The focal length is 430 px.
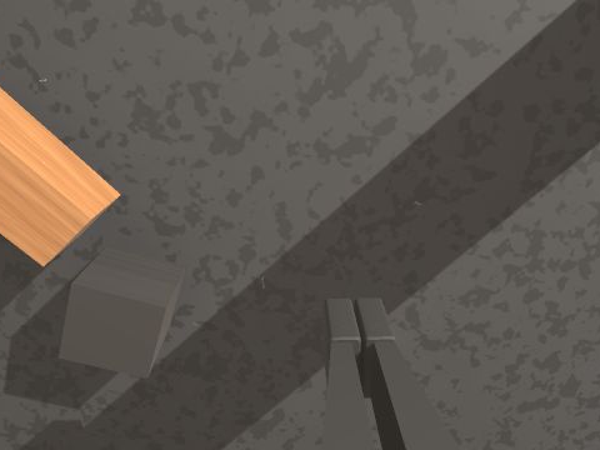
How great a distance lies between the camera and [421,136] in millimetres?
202

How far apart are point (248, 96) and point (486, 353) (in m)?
0.197

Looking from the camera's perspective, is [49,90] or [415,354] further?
[415,354]

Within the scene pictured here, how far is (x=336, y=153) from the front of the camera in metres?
0.204

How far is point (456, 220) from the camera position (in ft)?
0.717

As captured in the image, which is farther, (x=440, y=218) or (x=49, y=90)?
(x=440, y=218)

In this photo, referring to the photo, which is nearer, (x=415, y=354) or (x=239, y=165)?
(x=239, y=165)

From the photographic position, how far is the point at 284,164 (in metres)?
0.205

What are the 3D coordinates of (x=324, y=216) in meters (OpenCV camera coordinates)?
(0.012, -0.004, 0.215)

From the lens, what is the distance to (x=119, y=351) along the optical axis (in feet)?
0.633

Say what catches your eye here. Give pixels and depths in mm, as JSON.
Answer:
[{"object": "block", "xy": [1, 163], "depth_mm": 166}]

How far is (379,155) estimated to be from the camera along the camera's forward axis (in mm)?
205

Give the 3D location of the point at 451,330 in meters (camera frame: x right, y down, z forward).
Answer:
(0.087, 0.060, 0.243)

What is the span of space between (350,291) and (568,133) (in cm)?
13.2

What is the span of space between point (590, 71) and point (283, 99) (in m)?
0.141

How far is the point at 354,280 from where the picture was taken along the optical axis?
0.229m

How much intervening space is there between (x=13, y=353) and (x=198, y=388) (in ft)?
0.338

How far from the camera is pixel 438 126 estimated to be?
0.201m
